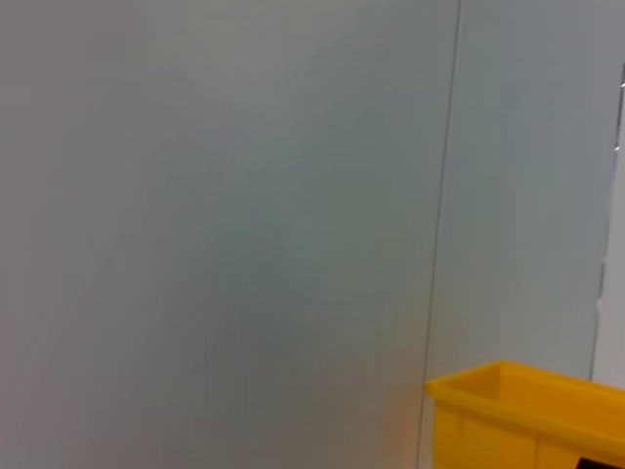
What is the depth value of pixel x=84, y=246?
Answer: About 357mm from the camera.
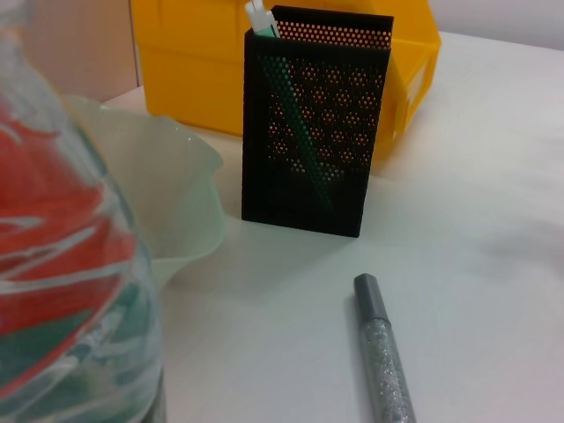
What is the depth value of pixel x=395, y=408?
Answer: About 203mm from the camera.
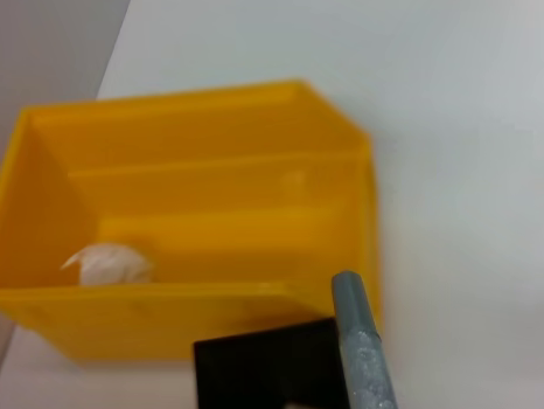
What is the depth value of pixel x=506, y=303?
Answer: About 442mm from the camera.
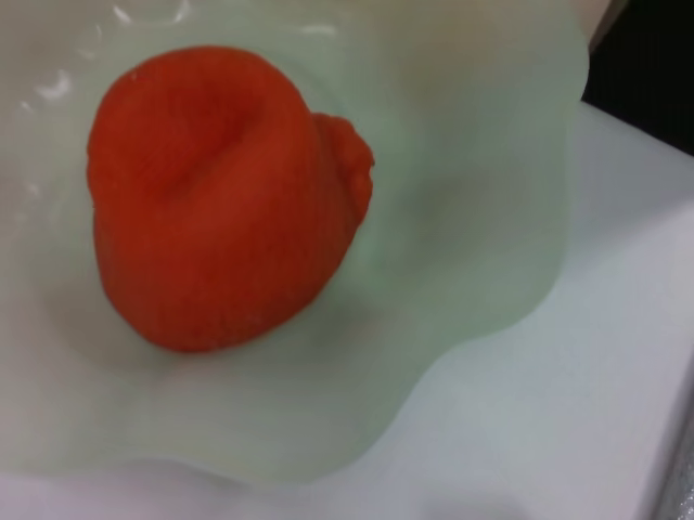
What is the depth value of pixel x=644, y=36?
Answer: About 211mm from the camera.
